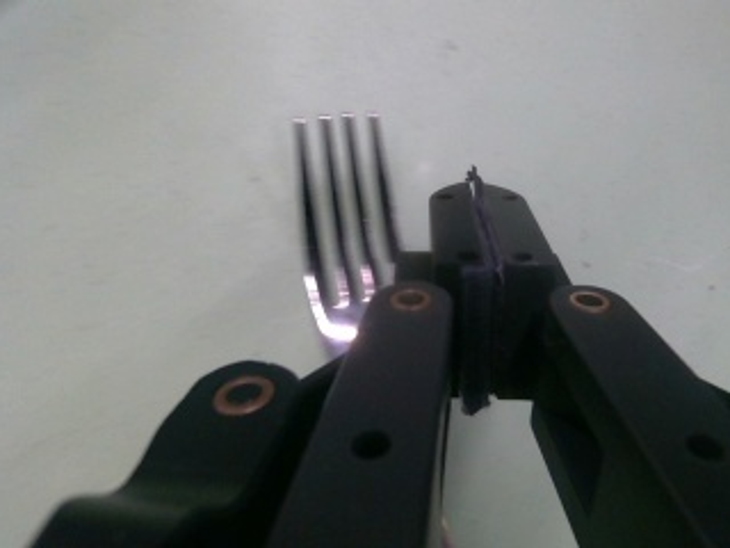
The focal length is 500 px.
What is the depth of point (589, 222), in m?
0.14
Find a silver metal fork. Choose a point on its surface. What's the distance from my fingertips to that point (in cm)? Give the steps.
Where the fingertips would meet: at (460, 252), depth ≈ 10.8 cm
Silver metal fork: at (347, 222), depth ≈ 12.3 cm
Ahead = object depth − fingertip depth = 12.3 − 10.8 = 1.5 cm
Right of the fingertips ≈ -2.7 cm
Down from the fingertips ≈ -0.8 cm
Distance = √(ahead² + right² + down²) = √(1.5² + (-2.7)² + (-0.8)²) = 3.2 cm
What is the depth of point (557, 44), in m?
0.15
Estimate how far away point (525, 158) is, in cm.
14.0
